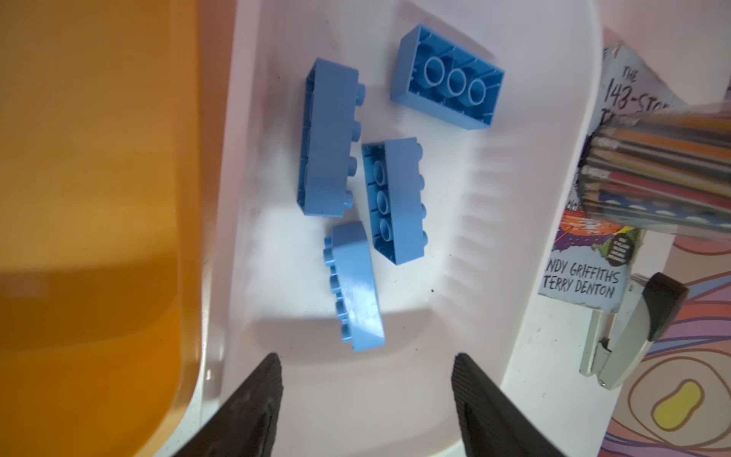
Question: camera view, up or down, to get the fingers pointed at the small blue brick at (346,253)
Answer: up

Question: Relative to my gripper, is the blue lego at (447,83) on the left or the right?
Answer: right

Question: Work out how far left or right the small blue brick at (346,253) is from the claw. (Unit: inches) Just the number. Use signs: + is right.
Answer: -0.4

